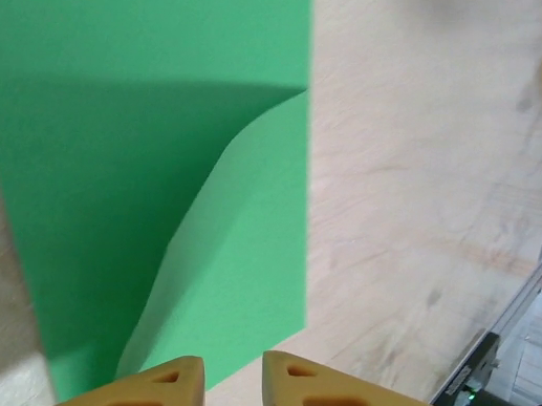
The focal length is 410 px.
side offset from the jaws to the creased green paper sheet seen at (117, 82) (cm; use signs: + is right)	-2.6
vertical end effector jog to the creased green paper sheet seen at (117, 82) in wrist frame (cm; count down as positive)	-6.0
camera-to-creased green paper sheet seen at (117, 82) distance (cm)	9.2
